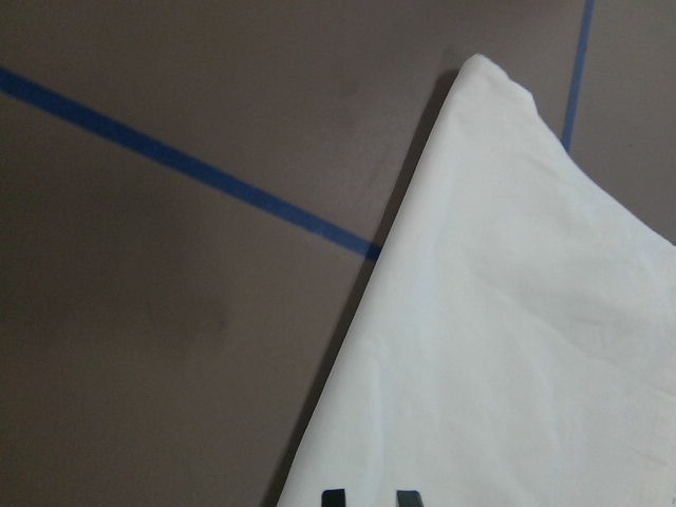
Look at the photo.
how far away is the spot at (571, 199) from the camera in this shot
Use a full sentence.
Seen from the camera, the spot at (571, 199) lies at a depth of 34.7 centimeters.
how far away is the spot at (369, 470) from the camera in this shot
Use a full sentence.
Seen from the camera, the spot at (369, 470) lies at a depth of 25.2 centimeters.
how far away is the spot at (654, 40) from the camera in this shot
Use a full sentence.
Seen from the camera, the spot at (654, 40) lies at a depth of 42.3 centimeters.
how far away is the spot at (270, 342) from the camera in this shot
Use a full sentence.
Seen from the camera, the spot at (270, 342) lies at a depth of 23.5 centimeters.
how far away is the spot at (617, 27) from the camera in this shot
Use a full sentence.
Seen from the camera, the spot at (617, 27) lies at a depth of 40.0 centimeters.
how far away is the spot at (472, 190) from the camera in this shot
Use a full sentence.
Seen from the camera, the spot at (472, 190) lies at a depth of 30.4 centimeters.
